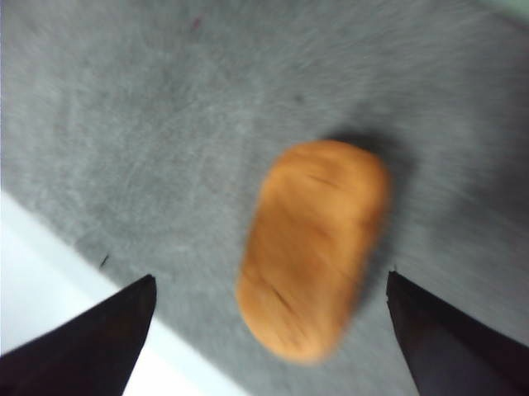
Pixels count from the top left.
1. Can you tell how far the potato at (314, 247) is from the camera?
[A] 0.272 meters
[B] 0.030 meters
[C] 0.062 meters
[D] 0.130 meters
D
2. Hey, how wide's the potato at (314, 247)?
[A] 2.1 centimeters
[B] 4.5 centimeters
B
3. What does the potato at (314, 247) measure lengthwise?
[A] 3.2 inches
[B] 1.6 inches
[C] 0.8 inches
A
